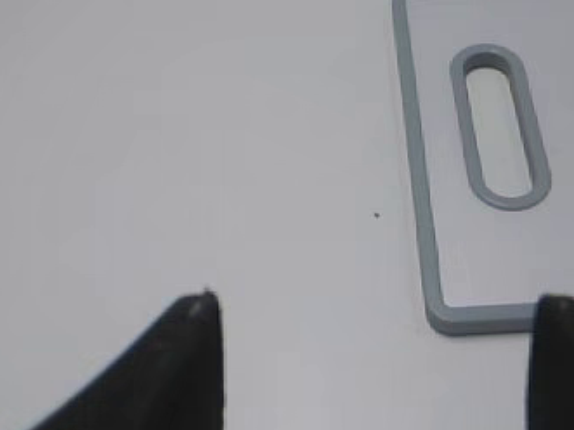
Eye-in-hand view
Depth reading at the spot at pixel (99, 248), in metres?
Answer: 0.427 m
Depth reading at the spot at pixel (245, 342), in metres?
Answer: 0.387 m
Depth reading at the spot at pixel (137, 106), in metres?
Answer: 0.480 m
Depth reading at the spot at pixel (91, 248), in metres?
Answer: 0.427 m
